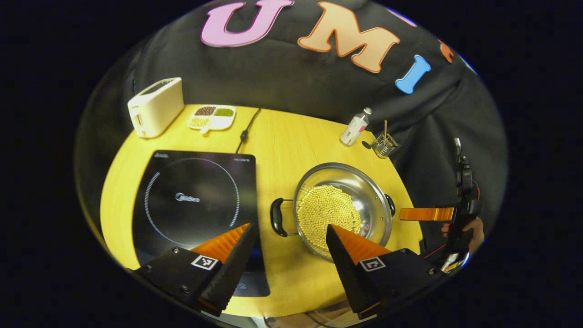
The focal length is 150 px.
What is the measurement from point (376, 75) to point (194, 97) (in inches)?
28.86

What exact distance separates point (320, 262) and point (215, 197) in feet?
0.848

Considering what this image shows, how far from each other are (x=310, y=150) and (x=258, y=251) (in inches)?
14.28

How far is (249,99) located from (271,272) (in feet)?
1.983

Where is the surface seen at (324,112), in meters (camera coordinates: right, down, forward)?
(0.142, -0.268, 0.581)

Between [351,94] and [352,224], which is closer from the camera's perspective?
[352,224]

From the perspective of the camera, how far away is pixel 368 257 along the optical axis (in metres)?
0.075

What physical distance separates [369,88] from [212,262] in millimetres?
695

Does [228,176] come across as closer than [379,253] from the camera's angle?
No

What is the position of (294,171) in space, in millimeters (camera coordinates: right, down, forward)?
(5, 15, 388)

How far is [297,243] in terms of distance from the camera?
26.0 centimetres

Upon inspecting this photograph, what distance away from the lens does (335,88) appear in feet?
1.537

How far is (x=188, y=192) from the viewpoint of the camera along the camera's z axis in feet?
0.727

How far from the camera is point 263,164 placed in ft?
1.228

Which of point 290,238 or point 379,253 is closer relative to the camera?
point 379,253

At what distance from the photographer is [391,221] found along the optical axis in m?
0.256

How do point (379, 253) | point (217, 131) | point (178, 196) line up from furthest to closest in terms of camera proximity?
point (217, 131)
point (178, 196)
point (379, 253)

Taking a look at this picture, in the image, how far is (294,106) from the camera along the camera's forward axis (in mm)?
546

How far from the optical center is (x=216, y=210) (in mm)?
221

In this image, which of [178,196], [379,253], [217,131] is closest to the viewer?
[379,253]

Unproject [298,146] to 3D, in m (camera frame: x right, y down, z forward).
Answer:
(0.020, -0.075, 0.462)

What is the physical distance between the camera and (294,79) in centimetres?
42.9

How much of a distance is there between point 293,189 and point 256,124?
29.4 centimetres
